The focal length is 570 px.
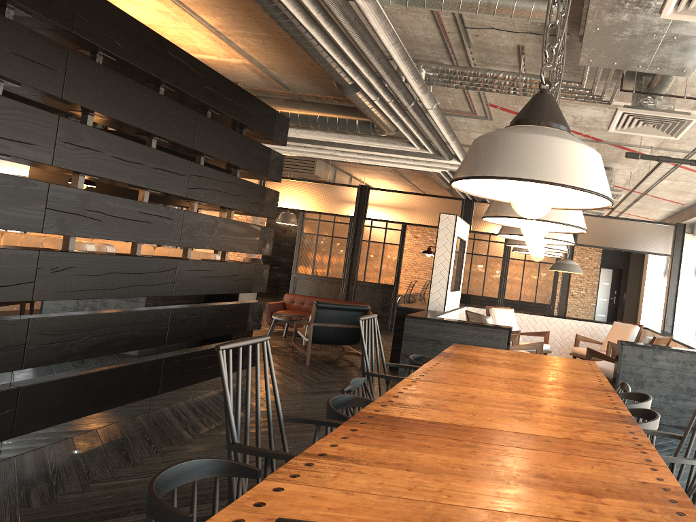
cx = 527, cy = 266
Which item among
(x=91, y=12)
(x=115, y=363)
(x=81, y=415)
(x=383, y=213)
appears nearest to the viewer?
(x=91, y=12)

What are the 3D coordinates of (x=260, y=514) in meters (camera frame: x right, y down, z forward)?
(-0.58, 0.54, 1.24)

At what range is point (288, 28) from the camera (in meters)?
3.64

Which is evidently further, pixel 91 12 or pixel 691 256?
pixel 691 256

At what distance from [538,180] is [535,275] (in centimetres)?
1041

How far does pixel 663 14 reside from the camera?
2.71 meters

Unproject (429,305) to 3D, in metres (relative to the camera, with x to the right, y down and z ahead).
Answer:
(-1.28, 0.51, 7.41)

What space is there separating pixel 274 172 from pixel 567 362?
3.66 metres

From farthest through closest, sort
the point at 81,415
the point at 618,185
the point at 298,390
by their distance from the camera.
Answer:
the point at 618,185 > the point at 298,390 > the point at 81,415

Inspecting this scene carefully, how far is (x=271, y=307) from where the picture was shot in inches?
367

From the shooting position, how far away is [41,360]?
329cm

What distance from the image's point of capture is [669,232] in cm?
1038

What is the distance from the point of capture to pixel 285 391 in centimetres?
551

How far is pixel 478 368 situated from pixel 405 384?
0.81 metres

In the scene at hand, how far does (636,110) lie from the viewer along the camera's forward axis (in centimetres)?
422

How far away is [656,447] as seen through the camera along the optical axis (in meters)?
5.16

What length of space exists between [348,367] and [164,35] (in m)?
4.07

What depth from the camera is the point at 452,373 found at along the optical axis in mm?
3233

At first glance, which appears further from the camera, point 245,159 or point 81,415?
point 245,159

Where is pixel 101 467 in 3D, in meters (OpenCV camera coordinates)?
(-2.45, 1.16, 3.26)

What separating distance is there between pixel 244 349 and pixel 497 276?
6300 mm

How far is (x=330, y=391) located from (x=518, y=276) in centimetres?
610

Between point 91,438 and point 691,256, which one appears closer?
point 91,438
